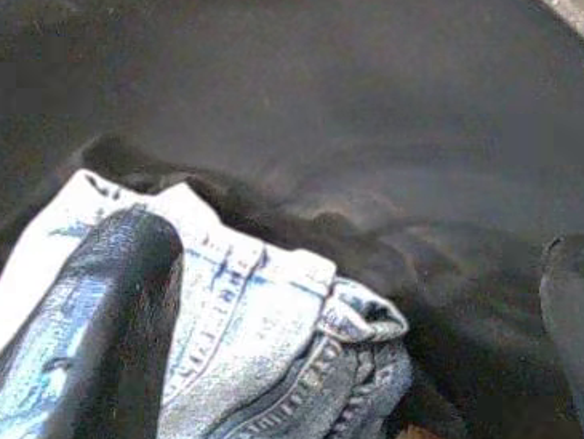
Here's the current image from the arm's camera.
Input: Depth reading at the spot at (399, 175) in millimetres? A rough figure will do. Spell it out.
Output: Two hundred sixty millimetres.
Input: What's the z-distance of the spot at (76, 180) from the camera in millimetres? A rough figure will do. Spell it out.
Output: Two hundred ninety-five millimetres.
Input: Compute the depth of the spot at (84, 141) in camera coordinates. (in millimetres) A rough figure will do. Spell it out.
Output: Two hundred eighty-nine millimetres.
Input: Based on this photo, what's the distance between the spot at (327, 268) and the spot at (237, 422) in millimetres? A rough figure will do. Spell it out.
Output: Eighty millimetres.
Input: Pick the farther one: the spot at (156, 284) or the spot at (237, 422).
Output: The spot at (237, 422).
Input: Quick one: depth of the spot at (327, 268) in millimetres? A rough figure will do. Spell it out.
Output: Three hundred ten millimetres.
